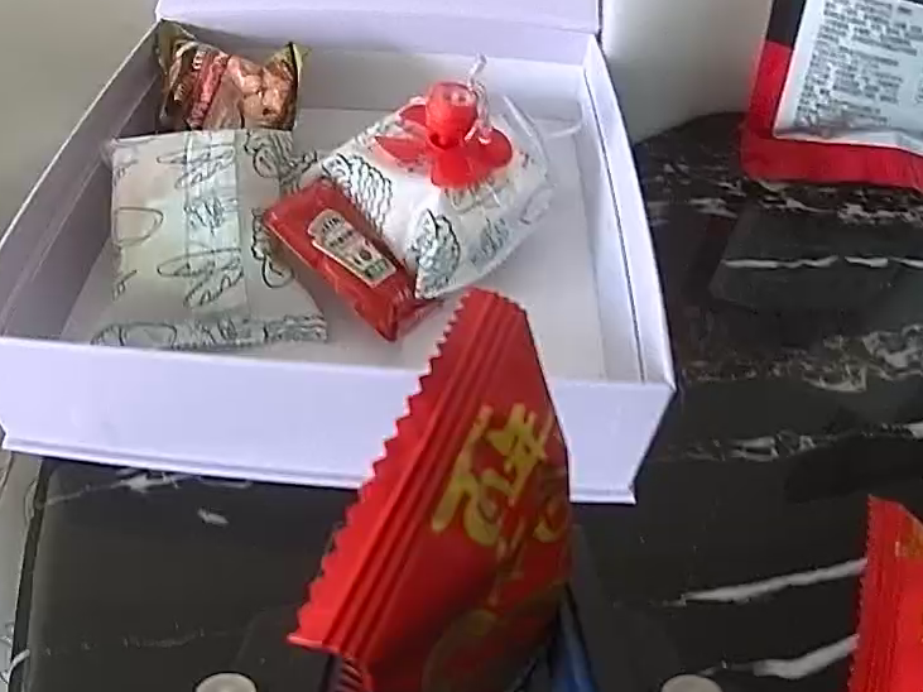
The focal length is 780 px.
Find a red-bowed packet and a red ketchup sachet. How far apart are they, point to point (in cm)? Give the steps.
Red-bowed packet: pixel (453, 147), depth ~ 29.5 cm
Red ketchup sachet: pixel (346, 267), depth ~ 27.8 cm
Gap across the image ~ 6.2 cm
Depth gap = 29.5 - 27.8 = 1.7 cm
Distance = sqrt(gap across the image**2 + depth gap**2) = sqrt(6.2**2 + 1.7**2) = 6.4 cm
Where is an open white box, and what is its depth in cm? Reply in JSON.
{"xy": [182, 412], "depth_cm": 22.4}
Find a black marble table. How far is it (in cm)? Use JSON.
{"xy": [801, 412], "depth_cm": 28.2}
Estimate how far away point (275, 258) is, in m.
0.275
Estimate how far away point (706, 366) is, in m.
0.295
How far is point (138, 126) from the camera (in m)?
0.329
